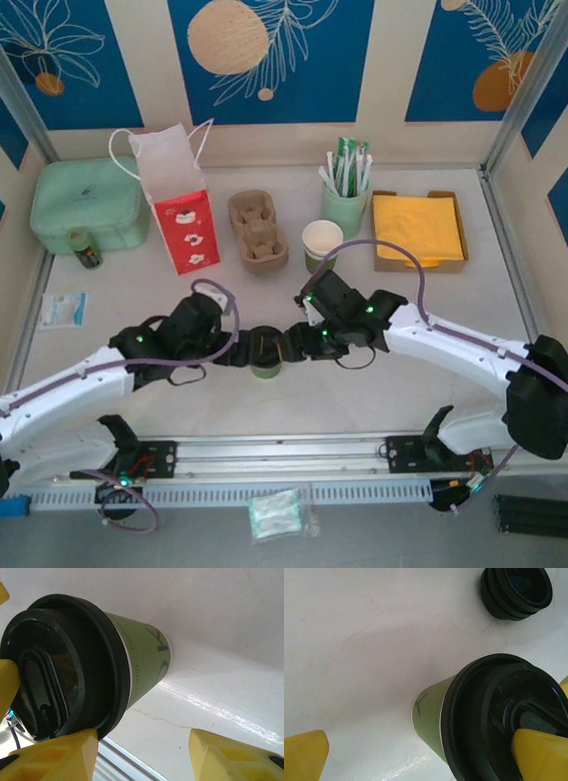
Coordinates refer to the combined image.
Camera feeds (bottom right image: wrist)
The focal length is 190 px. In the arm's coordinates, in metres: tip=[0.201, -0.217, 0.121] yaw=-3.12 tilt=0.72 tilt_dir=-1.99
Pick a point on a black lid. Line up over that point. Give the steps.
Black lid: pixel (488, 713)
Going straight down, the gripper lands at: (384, 722)
Error right in the picture ≈ 0.028 m
Error up in the picture ≈ 0.013 m
Picture right, in the arm's axes = (cos(yaw), sin(yaw)) = (cos(-3.12), sin(-3.12)) = (-1.000, -0.022)
Picture up, in the arm's axes = (-sin(yaw), cos(yaw)) = (0.022, -1.000)
Move = error right * picture right + error up * picture up = 0.028 * (-1.000, -0.022) + 0.013 * (0.022, -1.000) = (-0.028, -0.014) m
New position = tip + move = (0.201, -0.217) + (-0.028, -0.014) = (0.173, -0.231) m
Length of the move = sqrt((-0.028)^2 + (-0.014)^2) = 0.031 m
Lined up already (within 0.02 m)? 0.031 >= 0.02, so no
